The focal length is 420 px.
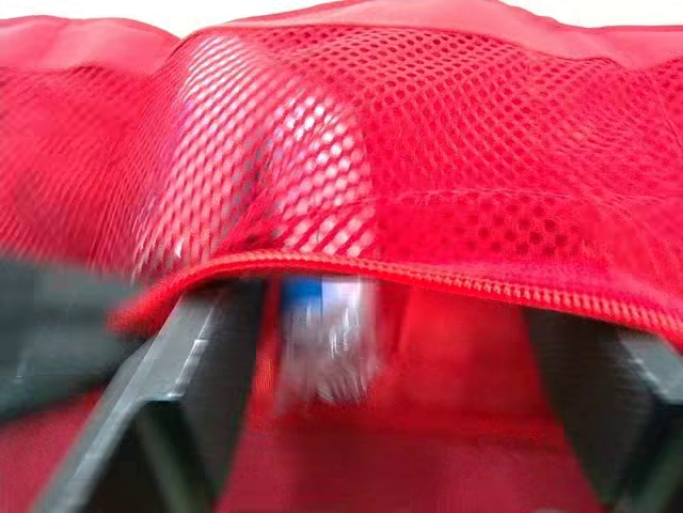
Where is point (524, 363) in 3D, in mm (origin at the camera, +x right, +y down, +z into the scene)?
(41, 24, 94)

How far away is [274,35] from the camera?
5.07 inches

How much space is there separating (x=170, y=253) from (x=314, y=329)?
39 millimetres

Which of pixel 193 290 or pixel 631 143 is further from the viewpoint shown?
pixel 631 143

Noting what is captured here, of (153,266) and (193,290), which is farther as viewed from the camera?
(153,266)

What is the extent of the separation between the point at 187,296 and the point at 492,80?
100mm

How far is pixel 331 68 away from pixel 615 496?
0.11 m

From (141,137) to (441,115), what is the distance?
0.09 meters

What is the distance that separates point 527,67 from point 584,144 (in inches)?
1.22

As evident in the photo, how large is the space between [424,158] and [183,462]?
0.08 m

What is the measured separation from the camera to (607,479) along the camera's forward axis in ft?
0.22

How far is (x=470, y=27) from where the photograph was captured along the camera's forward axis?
12.8 centimetres

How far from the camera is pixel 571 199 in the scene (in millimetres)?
88

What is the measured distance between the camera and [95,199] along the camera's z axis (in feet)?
0.42

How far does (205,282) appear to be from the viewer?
0.242 ft

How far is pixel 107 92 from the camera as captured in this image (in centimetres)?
14.9

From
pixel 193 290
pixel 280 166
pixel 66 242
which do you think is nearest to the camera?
pixel 193 290

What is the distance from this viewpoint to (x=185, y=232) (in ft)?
0.33

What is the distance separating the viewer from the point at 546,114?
11.2 centimetres

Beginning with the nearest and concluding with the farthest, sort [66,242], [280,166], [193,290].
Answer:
[193,290] < [280,166] < [66,242]

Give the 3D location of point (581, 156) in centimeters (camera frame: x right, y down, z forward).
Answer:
(6.0, -2.6, 10.5)

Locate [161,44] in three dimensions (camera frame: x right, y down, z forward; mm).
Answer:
(-70, -81, 156)

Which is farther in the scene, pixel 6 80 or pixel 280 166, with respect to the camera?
pixel 6 80
